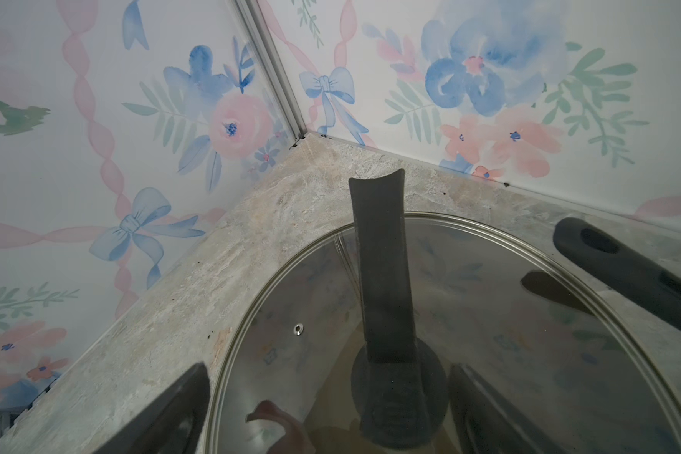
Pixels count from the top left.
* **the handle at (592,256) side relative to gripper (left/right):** right
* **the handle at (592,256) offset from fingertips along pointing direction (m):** 0.099
